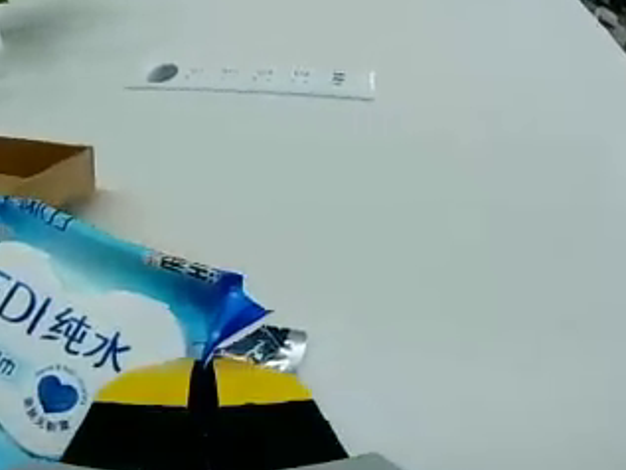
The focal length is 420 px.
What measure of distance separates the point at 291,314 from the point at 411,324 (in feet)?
0.264

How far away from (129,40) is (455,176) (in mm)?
487

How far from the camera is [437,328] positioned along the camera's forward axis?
0.873ft

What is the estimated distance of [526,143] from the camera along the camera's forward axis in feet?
1.208

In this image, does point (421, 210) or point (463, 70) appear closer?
point (421, 210)

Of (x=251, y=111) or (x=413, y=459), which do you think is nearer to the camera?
(x=413, y=459)

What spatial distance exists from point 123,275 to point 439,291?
0.696 feet

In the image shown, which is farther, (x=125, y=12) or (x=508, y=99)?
(x=125, y=12)

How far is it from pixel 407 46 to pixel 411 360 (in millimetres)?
381

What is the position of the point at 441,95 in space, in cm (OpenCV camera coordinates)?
(14.2, -13.9, 41.2)

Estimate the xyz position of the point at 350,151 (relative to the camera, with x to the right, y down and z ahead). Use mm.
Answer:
(35, -73, 365)

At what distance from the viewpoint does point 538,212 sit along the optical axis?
12.57 inches

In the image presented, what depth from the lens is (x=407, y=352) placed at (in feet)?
0.843

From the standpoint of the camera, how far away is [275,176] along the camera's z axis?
0.347 m

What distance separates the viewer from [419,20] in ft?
1.703

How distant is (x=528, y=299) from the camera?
27.5 centimetres

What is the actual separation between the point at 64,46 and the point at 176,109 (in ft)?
1.078

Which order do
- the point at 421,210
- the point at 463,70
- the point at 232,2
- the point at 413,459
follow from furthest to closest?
1. the point at 232,2
2. the point at 463,70
3. the point at 421,210
4. the point at 413,459

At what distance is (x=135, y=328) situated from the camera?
13.5cm

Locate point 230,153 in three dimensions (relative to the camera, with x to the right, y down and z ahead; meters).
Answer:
(-0.074, -0.074, 0.365)

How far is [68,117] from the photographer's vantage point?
411mm

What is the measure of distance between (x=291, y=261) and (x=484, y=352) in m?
0.152

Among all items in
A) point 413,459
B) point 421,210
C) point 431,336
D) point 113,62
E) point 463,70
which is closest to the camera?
point 413,459
